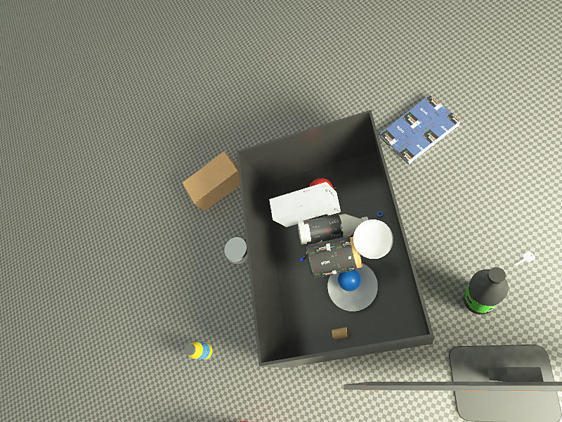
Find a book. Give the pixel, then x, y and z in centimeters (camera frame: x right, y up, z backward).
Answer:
[419, 129], at (42.7, 24.9, -125.4)

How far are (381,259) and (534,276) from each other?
38.4 centimetres

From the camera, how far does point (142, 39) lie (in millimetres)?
1881

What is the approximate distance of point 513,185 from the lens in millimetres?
1135

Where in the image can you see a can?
(236, 250)

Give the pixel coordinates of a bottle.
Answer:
[328,228]

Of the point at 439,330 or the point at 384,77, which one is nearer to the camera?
the point at 439,330

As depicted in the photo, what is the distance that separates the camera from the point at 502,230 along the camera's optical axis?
1102 millimetres

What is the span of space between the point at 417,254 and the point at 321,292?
29.3 centimetres

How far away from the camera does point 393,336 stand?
1090mm

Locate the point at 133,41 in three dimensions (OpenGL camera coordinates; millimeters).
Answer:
(-687, 785, -1895)

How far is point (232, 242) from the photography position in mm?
1311

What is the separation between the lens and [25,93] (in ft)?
6.617

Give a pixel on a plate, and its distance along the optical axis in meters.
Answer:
(356, 296), 1.154 meters

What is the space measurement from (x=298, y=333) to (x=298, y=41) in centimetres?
108.4

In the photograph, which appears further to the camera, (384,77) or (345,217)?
(384,77)

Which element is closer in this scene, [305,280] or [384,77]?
[305,280]

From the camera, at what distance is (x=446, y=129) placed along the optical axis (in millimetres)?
1227

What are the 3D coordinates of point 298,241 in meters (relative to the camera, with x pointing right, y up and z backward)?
(0.056, -0.095, -1.274)

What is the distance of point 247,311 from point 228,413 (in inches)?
11.25

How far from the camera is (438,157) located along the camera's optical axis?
4.040 feet
